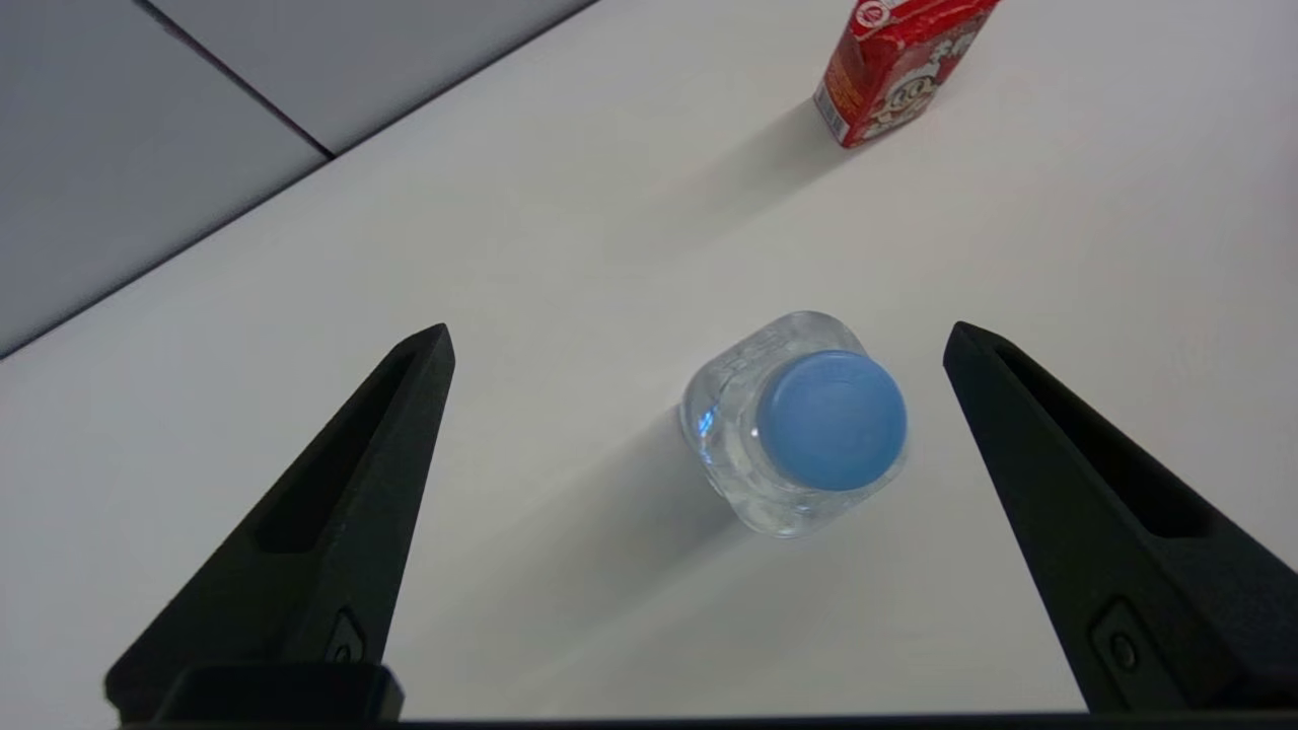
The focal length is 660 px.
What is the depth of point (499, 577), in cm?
31.5
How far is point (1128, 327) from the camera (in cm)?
31.9
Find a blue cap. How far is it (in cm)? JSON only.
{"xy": [832, 409], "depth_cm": 14.6}
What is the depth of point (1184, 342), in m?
0.32
